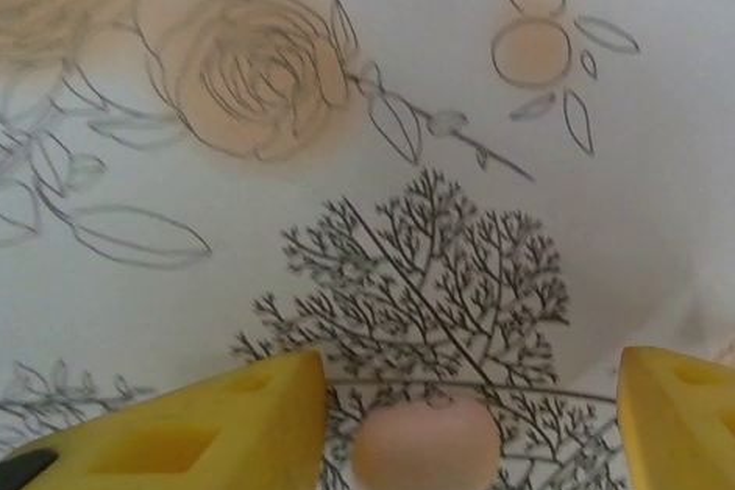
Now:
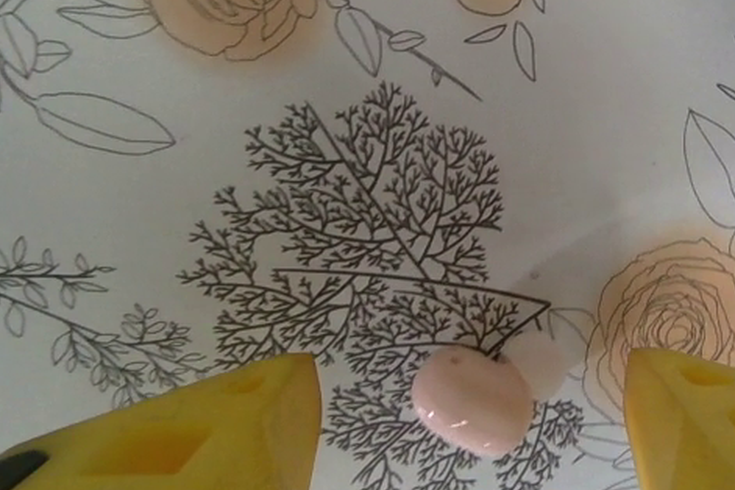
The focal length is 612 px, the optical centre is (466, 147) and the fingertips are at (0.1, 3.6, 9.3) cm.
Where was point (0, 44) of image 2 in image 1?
[36, 163]
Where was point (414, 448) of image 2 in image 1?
out of view
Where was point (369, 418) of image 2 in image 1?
out of view
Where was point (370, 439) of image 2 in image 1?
out of view
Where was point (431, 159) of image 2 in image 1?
[483, 250]
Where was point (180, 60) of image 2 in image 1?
[211, 164]
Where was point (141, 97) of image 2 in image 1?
[174, 206]
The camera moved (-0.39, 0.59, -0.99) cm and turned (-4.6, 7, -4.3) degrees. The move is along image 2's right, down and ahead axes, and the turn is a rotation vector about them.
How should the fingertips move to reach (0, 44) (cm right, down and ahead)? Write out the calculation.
Match in image 1: (36, 163)
Lens distortion: small
Corrected for the turn = (36, 163) rotated by (4.6, -7, 4.3) degrees = (-87, 74)
Shift in x = -87 - 0 = -87 px
Pixels from centre = -87 - 466 = -553 px
Depth = (focal length * move right - pixels from centre * move ahead) / shift = (612 * (-0.39) - (-553) * (-0.99)) / (-87) = (-238.68 - 547.47) / (-87) = -786.15 / (-87) = 9.0 cm
Right of the camera = (x - centre x) * depth / focal length = (0 - 466) * 9.0 / 612 = -6.9 cm
Down from the camera = (y - centre y) * depth / focal length = (44 - 147) * 9.0 / 612 = -1.5 cm
From the fingertips = (right, down, depth) - fingertips = (-6.9, -1.5, 9.0) - (0.1, 3.6, 9.3) = (-7.0, -5.1, -0.3) cm
If I closed now, would that point be between the fingertips? no
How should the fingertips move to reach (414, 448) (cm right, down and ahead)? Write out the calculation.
Match in image 1: out of view, so can't triangulate
Depth by eye ~ 11.2 cm
Right of the camera = (x - centre x) * depth / focal length = (414 - 466) * 11.2 / 612 = -1.0 cm
Down from the camera = (y - centre y) * depth / focal length = (448 - 147) * 11.2 / 612 = 5.5 cm
From the fingertips = (right, down, depth) - fingertips = (-1.0, 5.5, 11.2) - (0.1, 3.6, 9.3) = (-1.1, 1.9, 1.9) cm
If I closed now, would that point be between the fingertips? no
